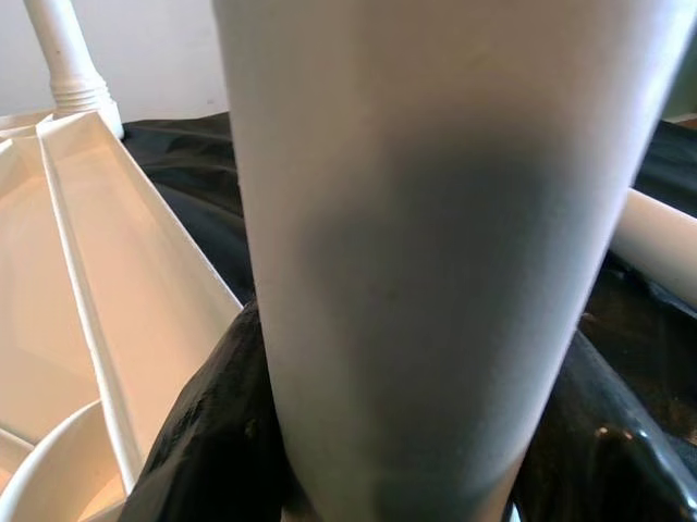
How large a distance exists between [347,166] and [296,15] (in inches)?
0.58

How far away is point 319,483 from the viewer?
2.40 inches

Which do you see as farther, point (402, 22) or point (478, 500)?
point (478, 500)

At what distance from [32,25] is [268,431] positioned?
55.4cm

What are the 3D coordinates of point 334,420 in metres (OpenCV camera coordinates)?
(-0.002, 0.021, 0.054)

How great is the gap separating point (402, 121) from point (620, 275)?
0.23 m

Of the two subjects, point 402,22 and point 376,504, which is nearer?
point 402,22

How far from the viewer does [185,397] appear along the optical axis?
0.213ft

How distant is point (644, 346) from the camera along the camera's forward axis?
186 mm

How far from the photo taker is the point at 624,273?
0.727 ft

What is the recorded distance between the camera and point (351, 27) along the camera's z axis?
0.04 metres

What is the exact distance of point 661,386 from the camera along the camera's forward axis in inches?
6.59

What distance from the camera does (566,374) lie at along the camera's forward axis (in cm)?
6.0

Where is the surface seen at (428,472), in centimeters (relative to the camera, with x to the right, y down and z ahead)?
(1.0, 2.8, 5.5)

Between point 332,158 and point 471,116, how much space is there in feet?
0.05

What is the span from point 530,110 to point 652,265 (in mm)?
199

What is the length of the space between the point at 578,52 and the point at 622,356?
180 millimetres

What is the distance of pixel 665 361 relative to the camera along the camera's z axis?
178 mm

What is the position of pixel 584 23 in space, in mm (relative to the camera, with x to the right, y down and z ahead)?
(21, -21, 39)

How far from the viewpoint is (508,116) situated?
4.2cm
